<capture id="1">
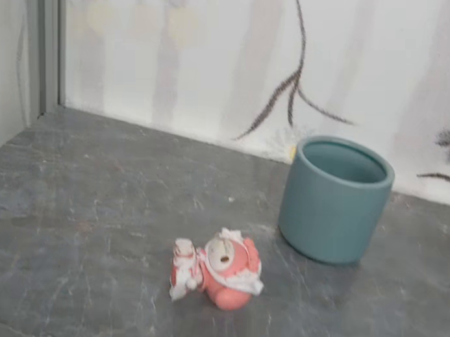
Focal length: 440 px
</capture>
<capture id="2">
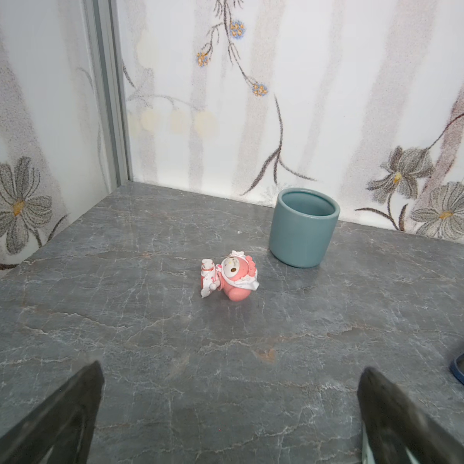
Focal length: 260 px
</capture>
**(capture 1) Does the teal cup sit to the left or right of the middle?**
right

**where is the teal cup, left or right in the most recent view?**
right

